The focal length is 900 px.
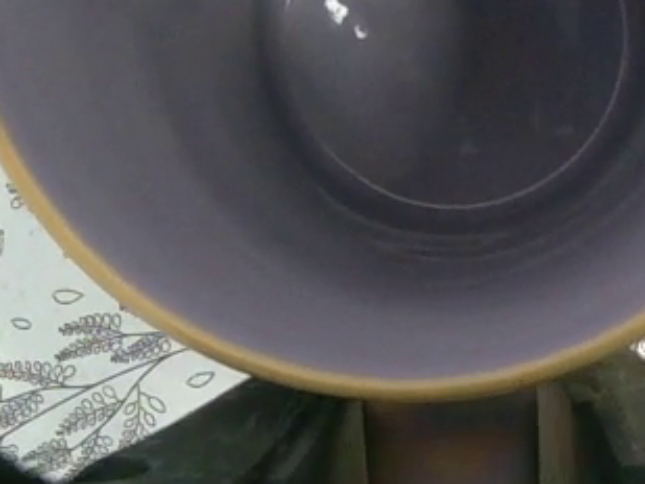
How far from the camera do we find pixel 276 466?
75 millimetres

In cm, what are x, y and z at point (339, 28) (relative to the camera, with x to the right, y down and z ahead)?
(0.3, -3.7, 15.5)

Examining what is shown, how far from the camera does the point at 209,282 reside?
96 millimetres

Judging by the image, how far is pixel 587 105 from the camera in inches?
5.79

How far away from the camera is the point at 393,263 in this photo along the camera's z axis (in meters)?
0.14

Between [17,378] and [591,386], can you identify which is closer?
[591,386]

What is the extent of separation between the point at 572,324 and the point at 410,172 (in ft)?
0.25

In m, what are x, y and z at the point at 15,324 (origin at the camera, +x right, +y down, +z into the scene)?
(-0.071, 0.019, 0.227)

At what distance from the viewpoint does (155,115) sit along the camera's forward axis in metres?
0.12

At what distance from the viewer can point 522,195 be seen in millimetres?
152

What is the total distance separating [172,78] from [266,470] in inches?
2.57

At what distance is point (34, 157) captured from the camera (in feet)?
0.29

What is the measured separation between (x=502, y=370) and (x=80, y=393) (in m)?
0.17

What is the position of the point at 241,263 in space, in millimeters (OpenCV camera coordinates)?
(-9, 2, 106)

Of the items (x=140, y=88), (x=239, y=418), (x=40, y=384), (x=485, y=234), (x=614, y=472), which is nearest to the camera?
(x=614, y=472)

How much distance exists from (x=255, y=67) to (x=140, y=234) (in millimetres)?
61

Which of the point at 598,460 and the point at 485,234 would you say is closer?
the point at 598,460

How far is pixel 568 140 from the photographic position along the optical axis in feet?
0.49

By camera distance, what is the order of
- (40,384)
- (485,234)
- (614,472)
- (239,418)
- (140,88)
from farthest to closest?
(40,384)
(485,234)
(140,88)
(239,418)
(614,472)

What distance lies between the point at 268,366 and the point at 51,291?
0.15 m

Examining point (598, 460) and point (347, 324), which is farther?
point (347, 324)

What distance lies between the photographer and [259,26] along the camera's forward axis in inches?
5.93
